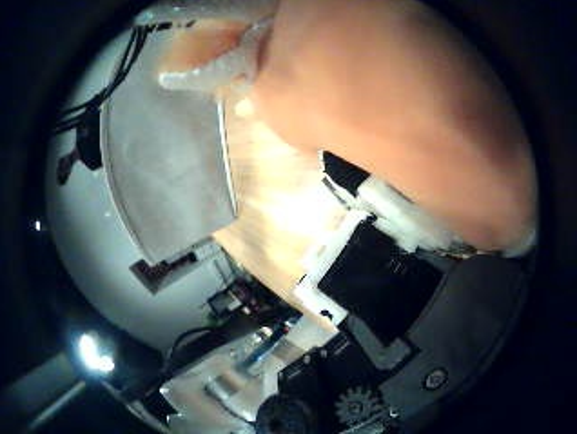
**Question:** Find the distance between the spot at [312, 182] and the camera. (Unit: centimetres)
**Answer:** Approx. 11.1 cm

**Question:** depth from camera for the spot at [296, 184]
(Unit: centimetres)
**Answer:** Approx. 12.3 cm

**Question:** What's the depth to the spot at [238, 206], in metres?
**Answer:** Approx. 0.218 m

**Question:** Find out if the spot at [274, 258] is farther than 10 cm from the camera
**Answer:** Yes

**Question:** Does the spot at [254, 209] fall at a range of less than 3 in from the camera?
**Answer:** No

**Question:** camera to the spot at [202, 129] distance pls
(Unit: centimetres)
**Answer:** Approx. 13.5 cm

